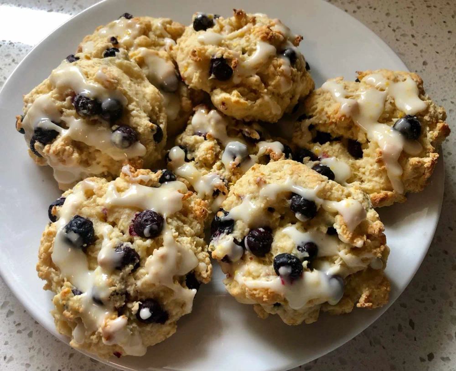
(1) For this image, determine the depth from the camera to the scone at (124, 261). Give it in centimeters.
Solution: 28.4 centimeters or so.
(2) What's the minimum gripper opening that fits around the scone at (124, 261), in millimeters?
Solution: 83 millimeters, roughly.
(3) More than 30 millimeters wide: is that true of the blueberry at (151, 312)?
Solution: No.
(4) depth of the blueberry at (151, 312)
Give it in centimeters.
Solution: It's roughly 28.4 centimeters from the lens.
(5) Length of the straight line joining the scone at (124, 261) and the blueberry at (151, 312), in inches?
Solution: The distance is about 1.0 inches.
